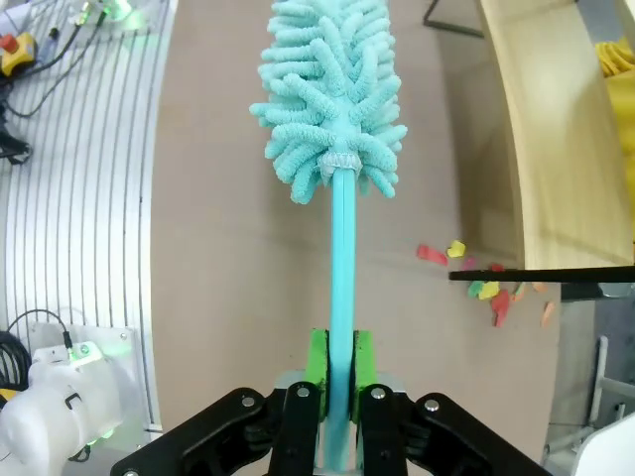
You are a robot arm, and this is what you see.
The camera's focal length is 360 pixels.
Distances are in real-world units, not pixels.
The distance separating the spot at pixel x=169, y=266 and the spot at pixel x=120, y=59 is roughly 38 cm.
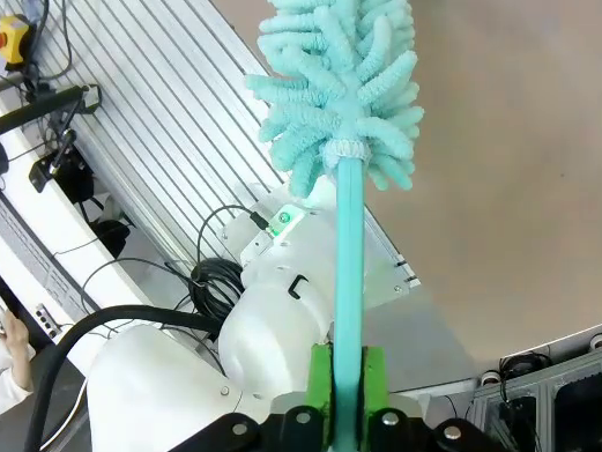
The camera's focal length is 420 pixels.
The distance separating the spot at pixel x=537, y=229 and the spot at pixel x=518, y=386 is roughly 100 cm.
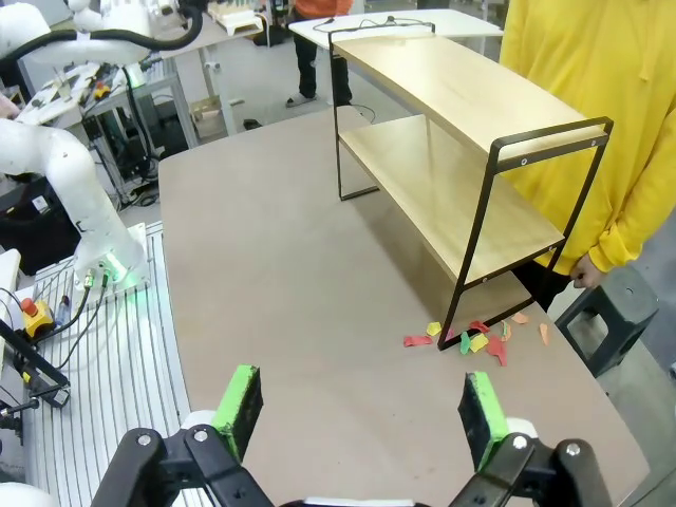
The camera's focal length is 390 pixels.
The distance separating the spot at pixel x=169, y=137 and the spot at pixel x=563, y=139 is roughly 237 cm.
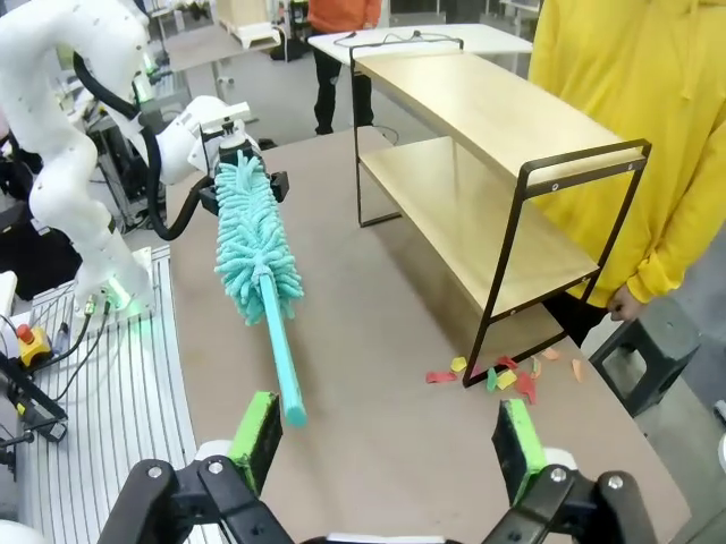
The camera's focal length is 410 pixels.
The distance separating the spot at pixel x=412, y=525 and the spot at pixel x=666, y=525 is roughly 33 cm.
